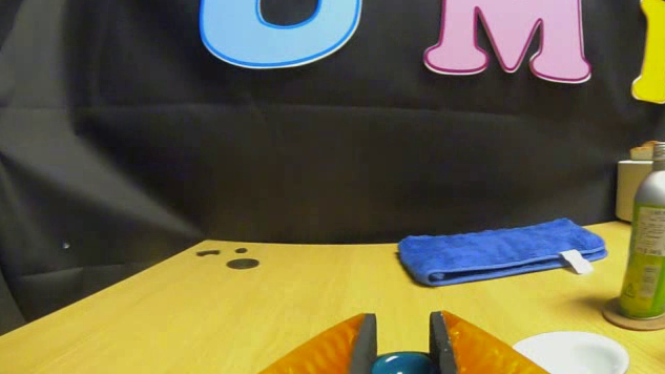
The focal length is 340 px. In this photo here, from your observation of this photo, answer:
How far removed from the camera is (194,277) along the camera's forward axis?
0.459 meters

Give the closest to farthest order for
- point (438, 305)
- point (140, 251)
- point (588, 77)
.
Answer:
point (438, 305) → point (588, 77) → point (140, 251)

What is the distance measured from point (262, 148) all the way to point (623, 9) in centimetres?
84.1

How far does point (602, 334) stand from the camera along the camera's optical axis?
0.206 metres

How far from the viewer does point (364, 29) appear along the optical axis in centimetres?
50.7

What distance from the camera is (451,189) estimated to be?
0.590 meters

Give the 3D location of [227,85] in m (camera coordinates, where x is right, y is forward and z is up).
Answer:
(-0.190, 0.545, 0.194)

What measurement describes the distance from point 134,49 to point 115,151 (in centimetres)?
22.5

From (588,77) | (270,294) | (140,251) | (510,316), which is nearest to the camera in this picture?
(510,316)

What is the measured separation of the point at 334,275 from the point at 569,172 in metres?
0.524

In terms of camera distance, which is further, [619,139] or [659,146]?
[619,139]

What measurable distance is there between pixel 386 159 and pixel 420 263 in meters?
0.218

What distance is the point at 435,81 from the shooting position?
52.9 cm

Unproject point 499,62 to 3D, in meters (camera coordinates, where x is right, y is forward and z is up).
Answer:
(0.291, 0.507, 0.254)

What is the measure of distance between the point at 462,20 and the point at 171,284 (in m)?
0.666

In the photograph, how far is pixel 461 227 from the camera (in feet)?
2.014

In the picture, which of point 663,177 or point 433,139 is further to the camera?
point 433,139

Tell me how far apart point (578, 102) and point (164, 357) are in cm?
78.4

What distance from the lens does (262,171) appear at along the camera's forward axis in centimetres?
59.4

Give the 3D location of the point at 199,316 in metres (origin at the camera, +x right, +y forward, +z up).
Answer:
(-0.154, 0.330, -0.163)

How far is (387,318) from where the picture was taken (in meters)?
0.335

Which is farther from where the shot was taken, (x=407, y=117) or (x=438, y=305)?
(x=407, y=117)

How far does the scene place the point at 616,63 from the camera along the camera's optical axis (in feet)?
1.549
